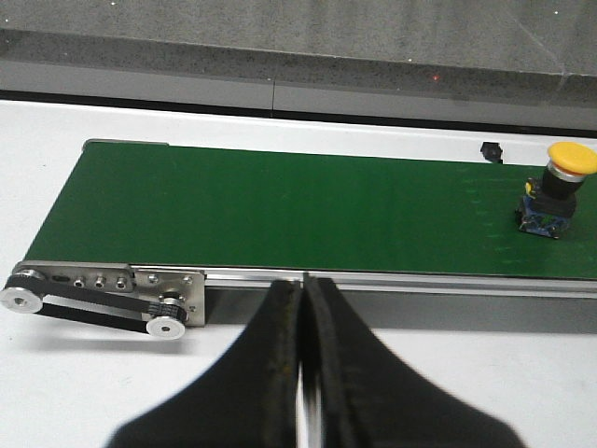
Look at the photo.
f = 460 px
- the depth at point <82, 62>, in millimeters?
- ~578 mm
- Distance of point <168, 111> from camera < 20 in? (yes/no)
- no
